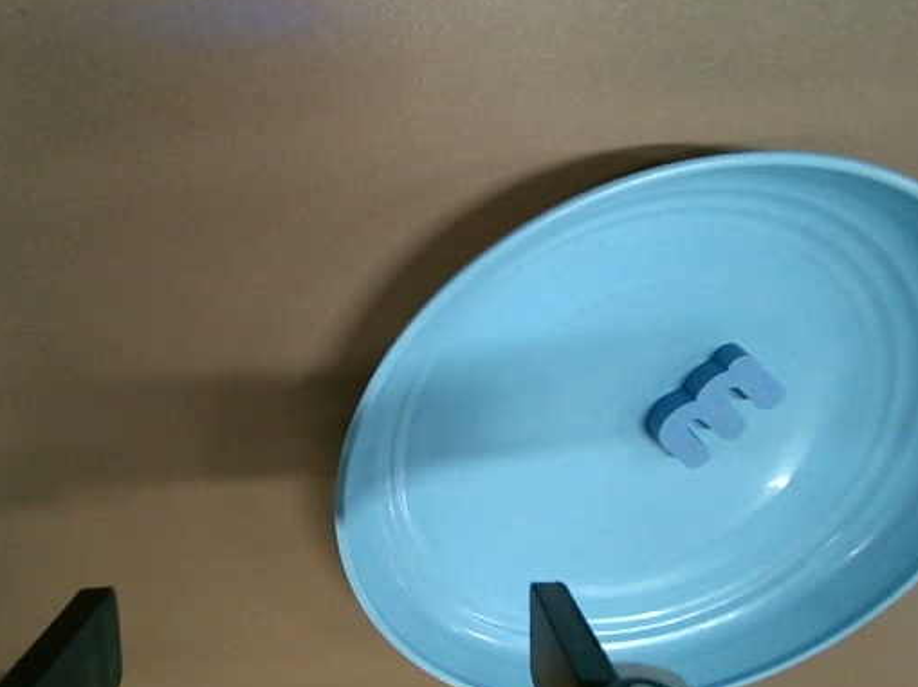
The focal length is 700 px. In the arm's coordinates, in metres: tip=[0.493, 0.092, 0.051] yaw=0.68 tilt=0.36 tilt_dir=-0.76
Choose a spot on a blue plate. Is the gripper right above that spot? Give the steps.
Blue plate: pixel (502, 467)
Where the gripper would land: (324, 453)
Offset right in the image ≈ 0.055 m
Offset up in the image ≈ -0.006 m
Image right, in the arm's axes = (cos(yaw), sin(yaw)) = (cos(0.68), sin(0.68)) = (0.778, 0.629)
Image up, in the arm's axes = (-sin(yaw), cos(yaw)) = (-0.629, 0.778)
Move = offset right × image right + offset up × image up = 0.055 × (0.778, 0.629) + (-0.006) × (-0.629, 0.778) = (0.047, 0.030) m
Target = tip + move = (0.493, 0.092) + (0.047, 0.030) = (0.540, 0.122) m
Length of the move = √(0.047² + 0.030²) = 0.056 m
Lined up (within 0.02 m)? 0.056 ≥ 0.02, so no
